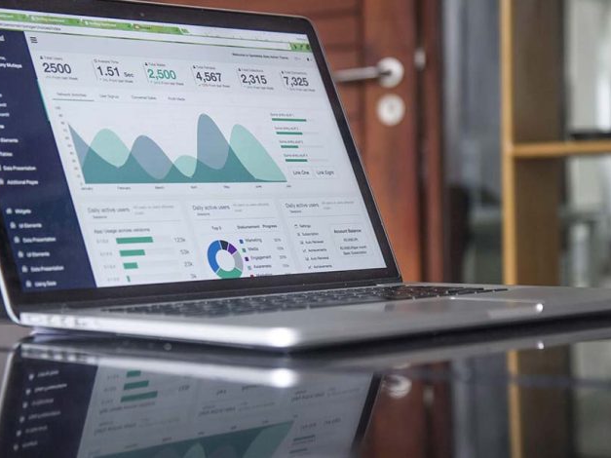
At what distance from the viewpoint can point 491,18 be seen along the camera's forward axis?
9.43 feet

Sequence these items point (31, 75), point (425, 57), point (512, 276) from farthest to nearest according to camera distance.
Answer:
point (425, 57) → point (512, 276) → point (31, 75)

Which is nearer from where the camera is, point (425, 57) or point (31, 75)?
point (31, 75)

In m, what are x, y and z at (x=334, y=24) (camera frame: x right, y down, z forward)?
(0.08, -0.54, 2.82)

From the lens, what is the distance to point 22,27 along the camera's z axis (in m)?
0.71

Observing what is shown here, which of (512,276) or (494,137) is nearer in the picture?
(512,276)

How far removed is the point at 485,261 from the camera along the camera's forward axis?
9.47ft

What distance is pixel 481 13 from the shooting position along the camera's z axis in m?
2.87

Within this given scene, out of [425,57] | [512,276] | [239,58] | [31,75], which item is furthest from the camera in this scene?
[425,57]

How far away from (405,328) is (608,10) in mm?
2598

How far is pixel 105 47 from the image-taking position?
2.45 feet

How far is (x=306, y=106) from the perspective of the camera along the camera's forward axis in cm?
84

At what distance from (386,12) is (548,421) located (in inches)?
97.7

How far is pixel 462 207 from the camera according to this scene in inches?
112

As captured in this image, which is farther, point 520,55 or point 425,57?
point 425,57

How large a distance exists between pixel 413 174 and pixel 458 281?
328 mm

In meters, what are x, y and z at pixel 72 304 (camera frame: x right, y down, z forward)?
(-0.14, 0.05, 0.64)

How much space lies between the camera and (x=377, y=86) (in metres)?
2.76

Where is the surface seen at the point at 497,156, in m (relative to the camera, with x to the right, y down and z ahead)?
(0.53, -0.20, 2.90)

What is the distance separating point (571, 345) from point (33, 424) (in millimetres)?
268

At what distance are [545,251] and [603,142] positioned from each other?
0.90 ft

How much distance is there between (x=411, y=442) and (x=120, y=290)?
0.36 m

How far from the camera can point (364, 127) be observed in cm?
278
